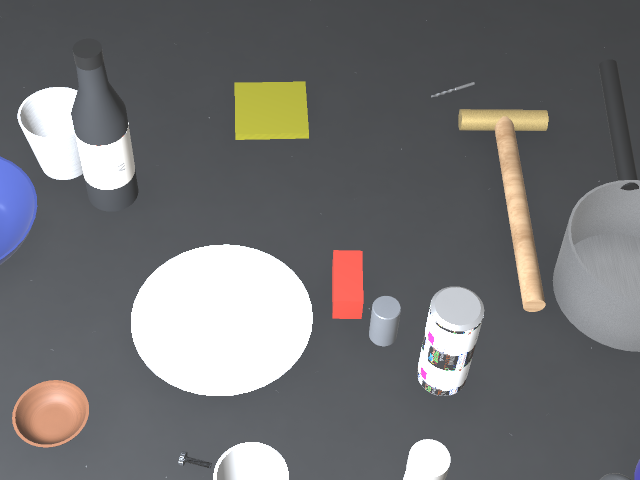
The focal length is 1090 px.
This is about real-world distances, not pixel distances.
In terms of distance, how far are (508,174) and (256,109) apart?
0.329 metres

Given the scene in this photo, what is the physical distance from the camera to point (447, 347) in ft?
3.533

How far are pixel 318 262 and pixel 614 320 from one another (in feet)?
1.100

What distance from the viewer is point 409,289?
1.239m

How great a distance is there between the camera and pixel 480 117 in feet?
4.512

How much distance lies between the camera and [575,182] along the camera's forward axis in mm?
1347

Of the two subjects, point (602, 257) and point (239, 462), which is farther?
point (602, 257)

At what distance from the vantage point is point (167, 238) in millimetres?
1272

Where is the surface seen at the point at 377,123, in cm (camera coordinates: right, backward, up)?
(7.4, -139.7, 14.9)

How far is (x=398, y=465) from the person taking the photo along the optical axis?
1105mm

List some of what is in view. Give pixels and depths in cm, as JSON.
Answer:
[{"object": "hammer", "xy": [514, 189], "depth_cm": 130.3}, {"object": "can", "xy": [449, 340], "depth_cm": 106.7}]

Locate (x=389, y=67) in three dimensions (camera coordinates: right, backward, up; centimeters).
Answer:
(9.3, -146.1, 23.1)

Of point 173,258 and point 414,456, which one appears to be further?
point 173,258

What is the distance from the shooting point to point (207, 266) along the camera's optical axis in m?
1.232

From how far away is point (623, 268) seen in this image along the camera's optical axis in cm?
126.2

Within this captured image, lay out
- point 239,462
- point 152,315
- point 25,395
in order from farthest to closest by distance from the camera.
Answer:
point 152,315, point 25,395, point 239,462

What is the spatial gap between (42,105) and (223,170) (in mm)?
229

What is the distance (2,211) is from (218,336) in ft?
1.014
